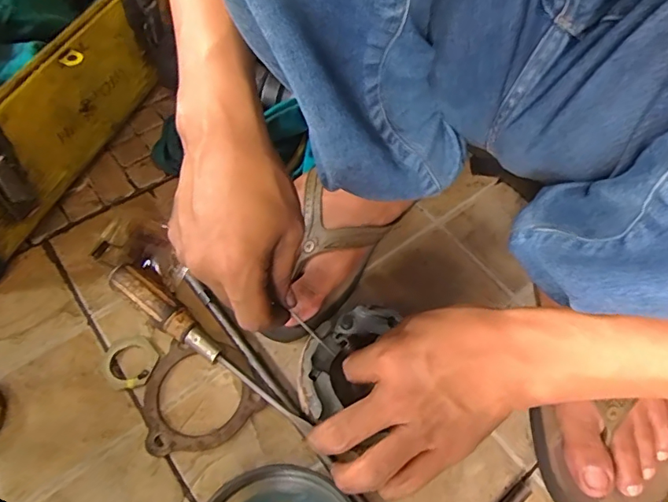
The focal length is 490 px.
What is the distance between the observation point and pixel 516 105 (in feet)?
1.084

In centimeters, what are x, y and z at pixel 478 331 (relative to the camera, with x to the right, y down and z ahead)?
(8.9, 4.9, 30.3)

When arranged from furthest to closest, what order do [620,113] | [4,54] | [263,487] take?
[4,54] > [263,487] > [620,113]

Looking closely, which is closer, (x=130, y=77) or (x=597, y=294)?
(x=597, y=294)

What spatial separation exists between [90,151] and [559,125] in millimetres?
415

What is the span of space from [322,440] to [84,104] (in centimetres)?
36.2

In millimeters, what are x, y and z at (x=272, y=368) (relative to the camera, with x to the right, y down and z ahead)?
(-49, 93, 397)

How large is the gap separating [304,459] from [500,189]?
0.322m

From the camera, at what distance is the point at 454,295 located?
437 mm

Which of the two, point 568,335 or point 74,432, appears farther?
point 74,432

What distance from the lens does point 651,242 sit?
224 mm

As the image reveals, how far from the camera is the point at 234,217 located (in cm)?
29.0

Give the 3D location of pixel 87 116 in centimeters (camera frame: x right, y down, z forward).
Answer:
(-22.9, -12.5, 45.7)

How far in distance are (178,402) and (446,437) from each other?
7.93 inches

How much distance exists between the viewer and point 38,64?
1.254 feet

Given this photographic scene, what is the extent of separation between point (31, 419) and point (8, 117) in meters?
0.225

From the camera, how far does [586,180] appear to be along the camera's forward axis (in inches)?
12.91

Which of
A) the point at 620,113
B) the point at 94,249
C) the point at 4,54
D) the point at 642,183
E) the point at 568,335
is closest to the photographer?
the point at 642,183

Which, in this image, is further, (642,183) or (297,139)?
(297,139)

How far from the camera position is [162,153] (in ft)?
1.580

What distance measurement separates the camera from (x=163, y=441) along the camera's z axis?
361 millimetres

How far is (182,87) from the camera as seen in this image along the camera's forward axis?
0.309 meters

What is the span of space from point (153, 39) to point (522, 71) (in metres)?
0.361
